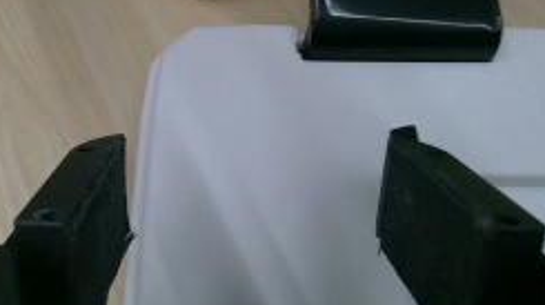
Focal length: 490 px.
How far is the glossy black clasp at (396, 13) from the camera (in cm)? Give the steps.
Physical span ≈ 6.5 cm
Edge pixels: (310, 13), (499, 13)
Apparent span = 499 - 310 = 189 px
Depth = focal length · physical span / apparent span = 490 · 6.5 / 189 = 16.9 cm
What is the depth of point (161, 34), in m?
0.217
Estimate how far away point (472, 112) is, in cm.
16.5
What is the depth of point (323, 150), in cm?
16.0
